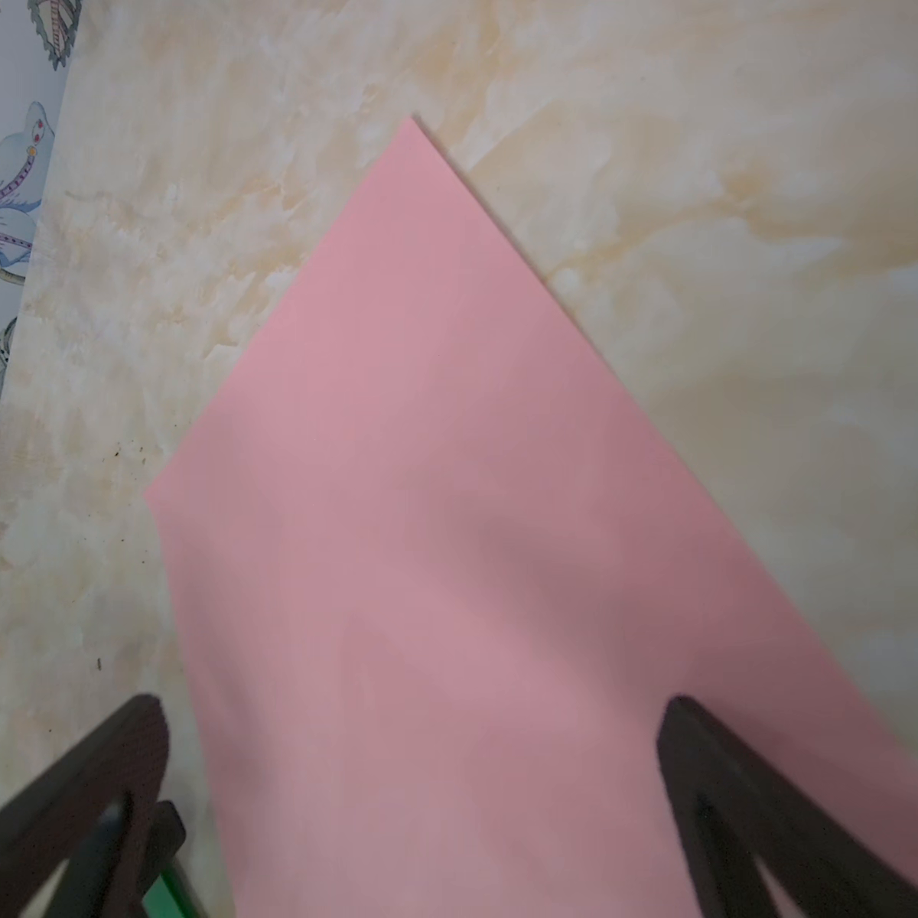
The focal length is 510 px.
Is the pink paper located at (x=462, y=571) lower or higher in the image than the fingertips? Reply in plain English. The pink paper located at (x=462, y=571) is higher in the image.
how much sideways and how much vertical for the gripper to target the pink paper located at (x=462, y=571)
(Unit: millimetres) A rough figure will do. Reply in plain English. You'd go 11mm right and 4mm up.
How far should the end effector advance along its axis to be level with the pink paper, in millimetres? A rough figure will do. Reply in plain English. Approximately 38mm.
